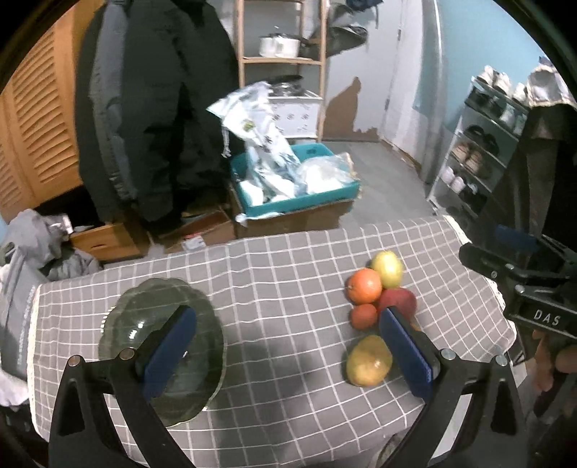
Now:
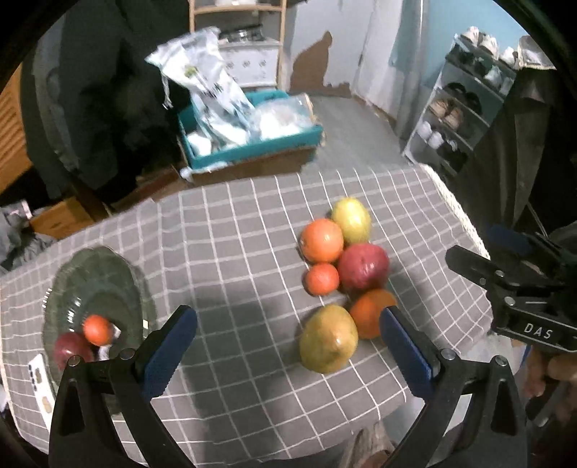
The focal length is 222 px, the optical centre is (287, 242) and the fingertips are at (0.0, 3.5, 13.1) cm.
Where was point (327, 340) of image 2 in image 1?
[367, 362]
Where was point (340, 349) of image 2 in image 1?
[377, 369]
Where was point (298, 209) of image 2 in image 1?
[343, 258]
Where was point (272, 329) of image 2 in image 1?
[324, 355]
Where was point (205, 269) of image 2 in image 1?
[270, 305]
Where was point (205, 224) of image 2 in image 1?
[269, 267]
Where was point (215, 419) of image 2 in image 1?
[275, 425]
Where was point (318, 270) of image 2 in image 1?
[361, 309]
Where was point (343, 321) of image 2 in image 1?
[380, 347]
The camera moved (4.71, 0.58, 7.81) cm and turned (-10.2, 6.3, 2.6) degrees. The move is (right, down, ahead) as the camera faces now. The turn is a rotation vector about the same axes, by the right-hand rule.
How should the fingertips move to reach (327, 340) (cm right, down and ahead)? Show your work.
Same point in image 1: (367, 362)
Lens distortion: too large to triangulate
Estimated depth ~ 20.4 cm
Right of the camera ~ 4.1 cm
Down from the camera ~ 9.8 cm
Offset = (right, down, depth) - fingertips = (4.1, 9.8, 20.4) - (0.0, 3.5, 13.1) = (4.1, 6.3, 7.3) cm
Between the fingers? no
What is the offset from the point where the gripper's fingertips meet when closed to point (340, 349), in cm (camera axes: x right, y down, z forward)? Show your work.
Same point in image 1: (377, 369)
Lens distortion: too large to triangulate
Estimated depth ~ 19.9 cm
Right of the camera ~ 5.3 cm
Down from the camera ~ 10.7 cm
Offset = (right, down, depth) - fingertips = (5.3, 10.7, 19.9) - (0.0, 3.5, 13.1) = (5.3, 7.2, 6.8) cm
Between the fingers? no
